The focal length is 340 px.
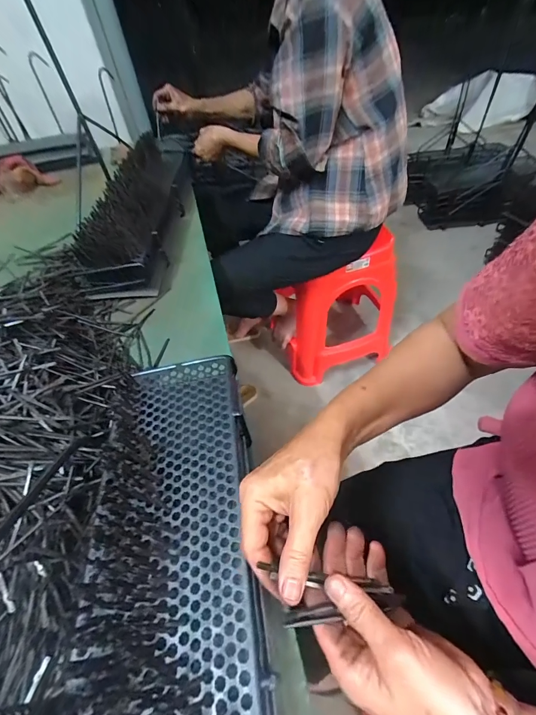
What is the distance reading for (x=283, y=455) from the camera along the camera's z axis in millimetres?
265

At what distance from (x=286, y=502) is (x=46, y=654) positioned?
28.1 centimetres

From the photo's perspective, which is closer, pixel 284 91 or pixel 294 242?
pixel 284 91

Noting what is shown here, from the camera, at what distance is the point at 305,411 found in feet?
3.731

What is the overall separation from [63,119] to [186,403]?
5.843 feet

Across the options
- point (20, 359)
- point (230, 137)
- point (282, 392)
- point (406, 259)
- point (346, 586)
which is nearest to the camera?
point (346, 586)

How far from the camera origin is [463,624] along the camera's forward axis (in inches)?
12.77

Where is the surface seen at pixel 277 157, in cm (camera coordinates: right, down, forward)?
(2.1, -43.1, 71.7)

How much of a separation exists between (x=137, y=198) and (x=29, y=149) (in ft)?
2.096

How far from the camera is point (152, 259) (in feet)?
2.220

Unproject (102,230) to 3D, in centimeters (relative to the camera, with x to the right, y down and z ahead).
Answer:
(-30.0, -23.2, 61.3)

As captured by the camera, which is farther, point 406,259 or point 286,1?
point 406,259

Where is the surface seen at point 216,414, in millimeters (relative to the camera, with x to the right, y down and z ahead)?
(-57, 63, 377)

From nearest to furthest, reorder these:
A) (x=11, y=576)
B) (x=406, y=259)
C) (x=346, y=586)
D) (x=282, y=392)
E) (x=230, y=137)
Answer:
1. (x=346, y=586)
2. (x=11, y=576)
3. (x=230, y=137)
4. (x=282, y=392)
5. (x=406, y=259)

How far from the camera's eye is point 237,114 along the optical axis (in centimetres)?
96.7

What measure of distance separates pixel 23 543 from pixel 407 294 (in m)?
1.700

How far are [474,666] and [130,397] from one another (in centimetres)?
38.2

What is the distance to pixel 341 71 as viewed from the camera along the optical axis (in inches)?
25.26

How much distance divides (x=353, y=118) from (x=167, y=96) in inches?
20.62

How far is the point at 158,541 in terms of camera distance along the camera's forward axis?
0.987 feet

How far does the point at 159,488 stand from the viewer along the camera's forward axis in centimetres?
33.2

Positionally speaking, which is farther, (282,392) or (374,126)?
(282,392)

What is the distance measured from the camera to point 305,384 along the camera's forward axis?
4.047 feet
